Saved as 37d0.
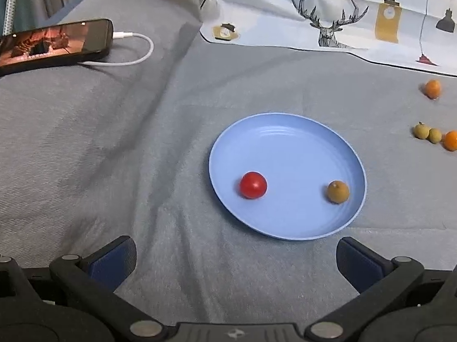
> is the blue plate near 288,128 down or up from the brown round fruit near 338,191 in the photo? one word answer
up
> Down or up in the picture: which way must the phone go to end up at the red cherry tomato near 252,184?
down
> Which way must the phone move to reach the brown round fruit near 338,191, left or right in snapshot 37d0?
right
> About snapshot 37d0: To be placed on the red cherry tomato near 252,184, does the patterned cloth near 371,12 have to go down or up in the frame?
down
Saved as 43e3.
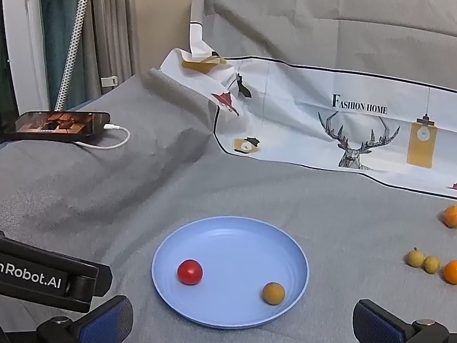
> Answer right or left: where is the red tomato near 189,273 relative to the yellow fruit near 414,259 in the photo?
left
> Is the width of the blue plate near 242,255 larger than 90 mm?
Yes.
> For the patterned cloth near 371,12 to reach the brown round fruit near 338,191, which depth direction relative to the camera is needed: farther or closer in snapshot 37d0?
closer
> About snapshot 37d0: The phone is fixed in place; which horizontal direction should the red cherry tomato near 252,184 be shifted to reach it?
left
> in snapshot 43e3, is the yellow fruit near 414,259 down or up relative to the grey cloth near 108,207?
down
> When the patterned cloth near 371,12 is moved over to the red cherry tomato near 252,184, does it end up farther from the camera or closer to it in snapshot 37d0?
closer
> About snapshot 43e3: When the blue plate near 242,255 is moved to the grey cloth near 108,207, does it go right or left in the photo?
left
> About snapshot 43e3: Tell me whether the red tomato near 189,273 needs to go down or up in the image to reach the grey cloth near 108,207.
up
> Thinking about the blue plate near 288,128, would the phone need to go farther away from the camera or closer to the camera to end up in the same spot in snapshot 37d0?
farther
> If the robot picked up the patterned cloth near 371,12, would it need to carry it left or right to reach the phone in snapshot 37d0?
left
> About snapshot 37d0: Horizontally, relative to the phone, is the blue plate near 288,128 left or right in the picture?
right
